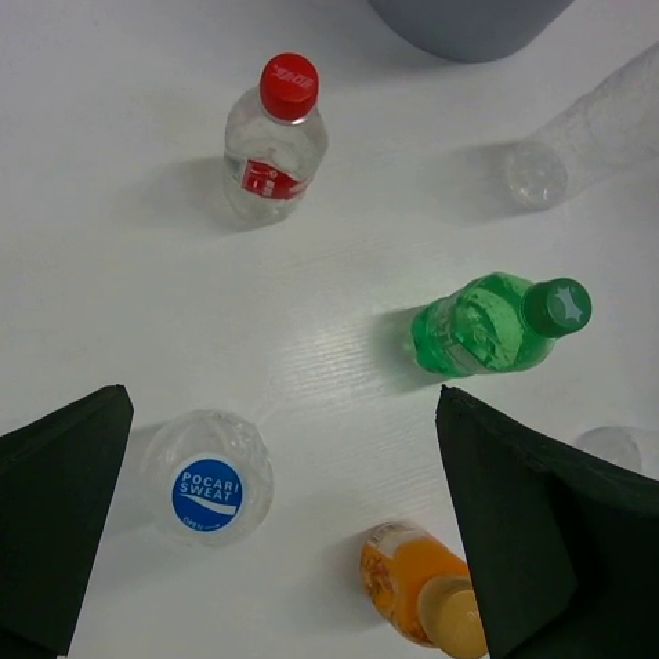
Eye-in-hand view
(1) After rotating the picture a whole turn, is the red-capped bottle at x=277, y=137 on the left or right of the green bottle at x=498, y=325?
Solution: Left
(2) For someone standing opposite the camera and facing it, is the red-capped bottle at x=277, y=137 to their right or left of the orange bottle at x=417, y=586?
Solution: Right
